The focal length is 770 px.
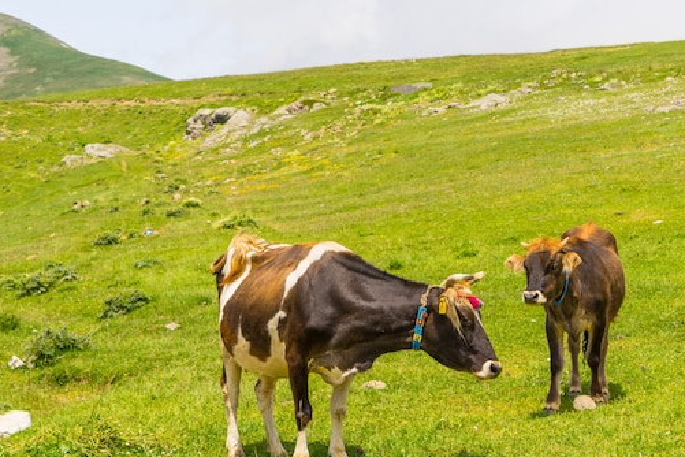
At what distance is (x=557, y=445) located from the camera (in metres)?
11.2

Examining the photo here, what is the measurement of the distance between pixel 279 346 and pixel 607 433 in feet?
16.9

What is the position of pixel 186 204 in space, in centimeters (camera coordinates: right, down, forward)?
(-989, -152, 4854)

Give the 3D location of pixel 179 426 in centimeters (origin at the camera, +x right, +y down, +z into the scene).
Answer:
(-292, 355, 1369)

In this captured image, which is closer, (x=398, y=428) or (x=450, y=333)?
(x=450, y=333)

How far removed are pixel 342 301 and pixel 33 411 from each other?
9.10 m

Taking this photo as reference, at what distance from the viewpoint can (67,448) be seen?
1206cm

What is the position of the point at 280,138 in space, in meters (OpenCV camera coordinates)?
(-6.04, -8.78, 75.16)

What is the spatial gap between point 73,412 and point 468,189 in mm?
31931

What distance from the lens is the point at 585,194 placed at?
124ft

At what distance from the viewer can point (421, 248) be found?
1254 inches

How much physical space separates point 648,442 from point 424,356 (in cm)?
853

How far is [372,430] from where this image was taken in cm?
1312

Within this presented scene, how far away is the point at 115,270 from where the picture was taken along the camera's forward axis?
32.5 metres

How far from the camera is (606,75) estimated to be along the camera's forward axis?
76519mm

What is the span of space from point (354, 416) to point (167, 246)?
2485cm

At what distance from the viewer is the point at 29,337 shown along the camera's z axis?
23080 millimetres

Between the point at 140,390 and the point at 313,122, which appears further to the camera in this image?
the point at 313,122

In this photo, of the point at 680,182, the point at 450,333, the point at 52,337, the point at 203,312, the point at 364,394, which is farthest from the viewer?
the point at 680,182

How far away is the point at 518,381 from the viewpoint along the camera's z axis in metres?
16.0

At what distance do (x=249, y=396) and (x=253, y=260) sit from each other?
4.29m

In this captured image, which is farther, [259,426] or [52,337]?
[52,337]

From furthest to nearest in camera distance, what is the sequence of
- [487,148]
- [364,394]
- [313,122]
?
1. [313,122]
2. [487,148]
3. [364,394]
